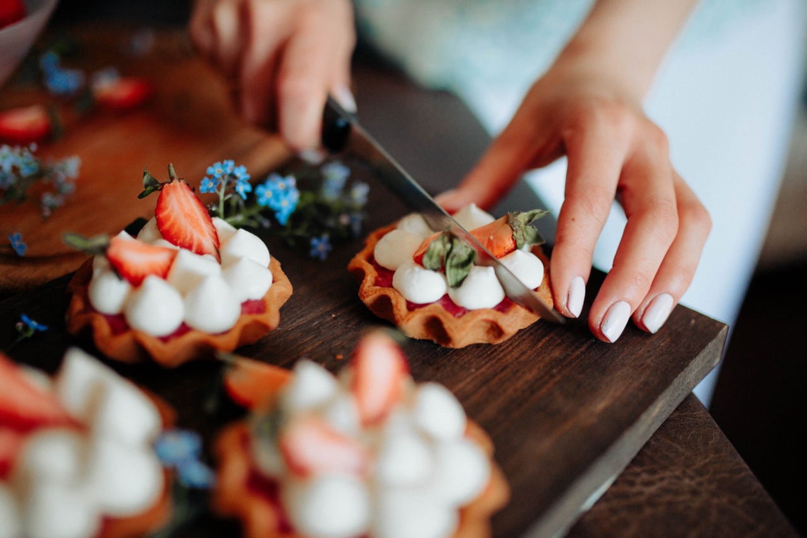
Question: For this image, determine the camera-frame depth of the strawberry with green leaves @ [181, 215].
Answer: Approximately 28.4 cm.

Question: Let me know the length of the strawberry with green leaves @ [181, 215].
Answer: Approximately 4.2 cm.

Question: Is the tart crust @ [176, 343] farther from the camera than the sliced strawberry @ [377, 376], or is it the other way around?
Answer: The tart crust.

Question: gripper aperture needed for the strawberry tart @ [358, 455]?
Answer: Approximately 8.0 cm.

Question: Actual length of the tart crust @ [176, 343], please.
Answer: Approximately 7.5 cm.

